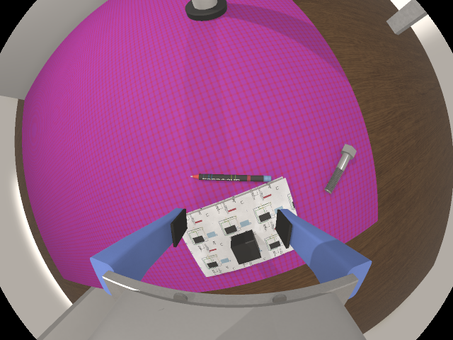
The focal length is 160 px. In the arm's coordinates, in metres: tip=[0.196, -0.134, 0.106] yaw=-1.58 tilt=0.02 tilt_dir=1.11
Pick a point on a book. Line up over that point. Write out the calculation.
Book: at (235, 221)
Going straight down, the gripper lands at: (233, 192)
Error right in the picture: about 0.004 m
Error up in the picture: about -0.041 m
Picture right, in the arm's axes = (cos(yaw), sin(yaw)) = (cos(-1.58), sin(-1.58)) = (-0.009, -1.000)
Picture up, in the arm's axes = (-sin(yaw), cos(yaw)) = (1.000, -0.009)
Move = error right * picture right + error up * picture up = 0.004 * (-0.009, -1.000) + (-0.041) * (1.000, -0.009) = (-0.041, -0.004) m
Goal = tip + move = (0.196, -0.134) + (-0.041, -0.004) = (0.155, -0.138) m
Distance to move = sqrt((-0.041)^2 + (-0.004)^2) = 0.041 m
Already lined up (within 0.02 m)? 0.041 >= 0.02, so no
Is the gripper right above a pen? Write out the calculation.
Pen: at (233, 177)
Going straight down, the gripper lands at: (233, 192)
Error right in the picture: about 0.001 m
Error up in the picture: about 0.027 m
Picture right, in the arm's axes = (cos(yaw), sin(yaw)) = (cos(-1.58), sin(-1.58)) = (-0.009, -1.000)
Picture up, in the arm's axes = (-sin(yaw), cos(yaw)) = (1.000, -0.009)
Move = error right * picture right + error up * picture up = 0.001 * (-0.009, -1.000) + 0.027 * (1.000, -0.009) = (0.027, -0.001) m
Goal = tip + move = (0.196, -0.134) + (0.027, -0.001) = (0.223, -0.135) m
Distance to move = sqrt(0.027^2 + (-0.001)^2) = 0.027 m
Lined up (within 0.02 m)? 0.027 >= 0.02, so no
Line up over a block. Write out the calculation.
Block: at (245, 247)
Going straight down, the gripper lands at: (233, 192)
Error right in the picture: about 0.020 m
Error up in the picture: about -0.067 m
Picture right, in the arm's axes = (cos(yaw), sin(yaw)) = (cos(-1.58), sin(-1.58)) = (-0.009, -1.000)
Picture up, in the arm's axes = (-sin(yaw), cos(yaw)) = (1.000, -0.009)
Move = error right * picture right + error up * picture up = 0.020 * (-0.009, -1.000) + (-0.067) * (1.000, -0.009) = (-0.067, -0.019) m
Goal = tip + move = (0.196, -0.134) + (-0.067, -0.019) = (0.129, -0.153) m
Distance to move = sqrt((-0.067)^2 + (-0.019)^2) = 0.070 m
Already lined up (within 0.02 m)? 0.070 >= 0.02, so no
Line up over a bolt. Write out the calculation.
Bolt: at (337, 174)
Going straight down, the gripper lands at: (233, 192)
Error right in the picture: about 0.176 m
Error up in the picture: about 0.032 m
Picture right, in the arm's axes = (cos(yaw), sin(yaw)) = (cos(-1.58), sin(-1.58)) = (-0.009, -1.000)
Picture up, in the arm's axes = (-sin(yaw), cos(yaw)) = (1.000, -0.009)
Move = error right * picture right + error up * picture up = 0.176 * (-0.009, -1.000) + 0.032 * (1.000, -0.009) = (0.030, -0.176) m
Goal = tip + move = (0.196, -0.134) + (0.030, -0.176) = (0.226, -0.310) m
Distance to move = sqrt(0.030^2 + (-0.176)^2) = 0.179 m
Already lined up (within 0.02 m)? 0.179 >= 0.02, so no
